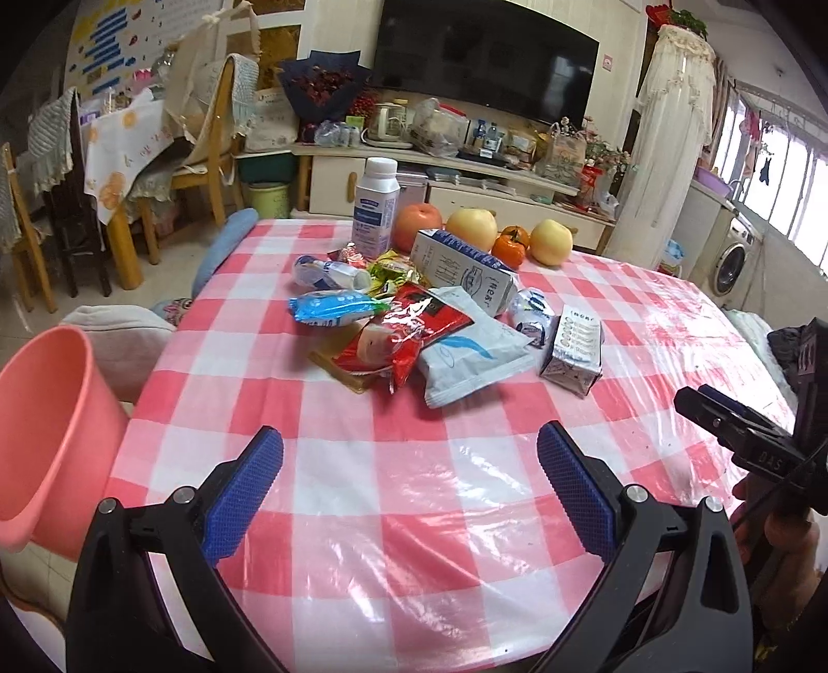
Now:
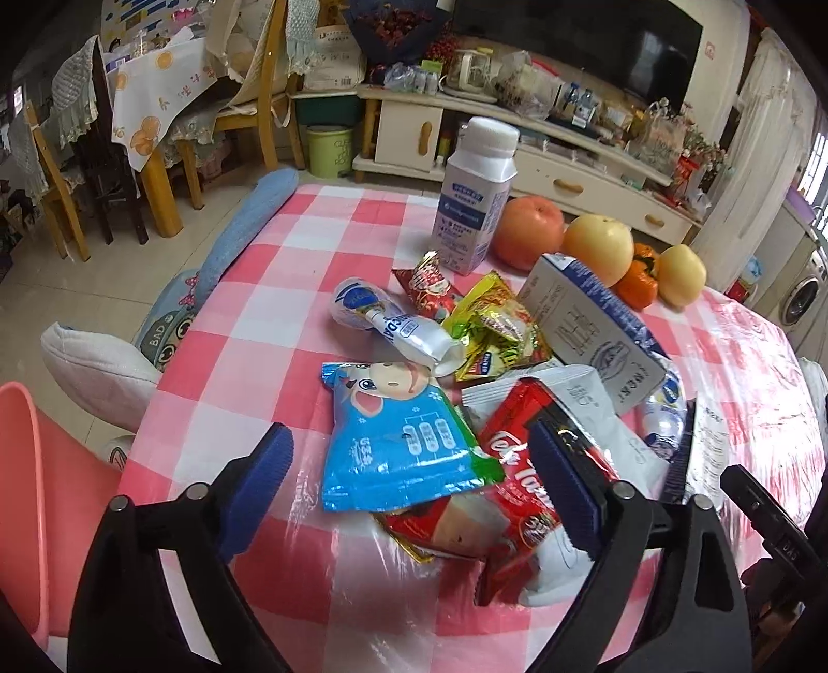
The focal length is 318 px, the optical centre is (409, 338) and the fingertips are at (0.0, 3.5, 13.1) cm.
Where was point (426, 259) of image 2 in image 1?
[348, 246]
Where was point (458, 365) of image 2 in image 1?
[368, 289]
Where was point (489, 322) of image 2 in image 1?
[384, 265]
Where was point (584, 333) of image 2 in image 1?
[451, 270]
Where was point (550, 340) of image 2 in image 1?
[431, 280]
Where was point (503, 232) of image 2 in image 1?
[398, 228]
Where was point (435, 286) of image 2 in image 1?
[353, 257]
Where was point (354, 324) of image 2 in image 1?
[308, 280]
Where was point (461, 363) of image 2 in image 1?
[370, 289]
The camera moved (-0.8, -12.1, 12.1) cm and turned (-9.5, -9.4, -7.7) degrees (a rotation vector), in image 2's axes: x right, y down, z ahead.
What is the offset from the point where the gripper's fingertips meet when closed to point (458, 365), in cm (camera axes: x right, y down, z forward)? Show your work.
In image 1: (368, 289)
Lens distortion: small
Without the rotation = (368, 289) rotated by (9.5, 9.4, 7.7) degrees = (431, 232)
Parallax in y = 232 - 365 = -133 px
Pixels from centre = 232 - 338 = -106 px
Depth = (focal length * move down - pixels from centre * move ahead) / parallax = (318 * (-12.1) - (-106) * 12.1) / (-133) = (-3847.8 - (-1282.6)) / (-133) = -2565.2 / (-133) = 19.3 cm
Right of the camera = (x - centre x) * depth / focal length = (458 - 409) * 19.3 / 318 = 3.0 cm
Down from the camera = (y - centre y) * depth / focal length = (365 - 338) * 19.3 / 318 = 1.6 cm
Offset = (right, down, depth) - fingertips = (3.0, 1.6, 19.3) - (0.0, 3.5, 13.1) = (3.0, -1.9, 6.2) cm
Would closing now pinch that exact spot? no
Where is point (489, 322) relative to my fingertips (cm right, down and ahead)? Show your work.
In image 1: (384, 265)
Lens distortion: small
Without the rotation = (384, 265) rotated by (9.5, 9.4, 7.7) degrees = (451, 207)
Parallax in y = 207 - 322 = -115 px
Pixels from centre = 207 - 338 = -131 px
Depth = (focal length * move down - pixels from centre * move ahead) / parallax = (318 * (-12.1) - (-131) * 12.1) / (-115) = (-3847.8 - (-1585.1)) / (-115) = -2262.7 / (-115) = 19.7 cm
Right of the camera = (x - centre x) * depth / focal length = (489 - 409) * 19.7 / 318 = 5.0 cm
Down from the camera = (y - centre y) * depth / focal length = (322 - 338) * 19.7 / 318 = -1.0 cm
Offset = (right, down, depth) - fingertips = (5.0, -1.0, 19.7) - (0.0, 3.5, 13.1) = (5.0, -4.5, 6.6) cm
Would closing now pinch that exact spot? no
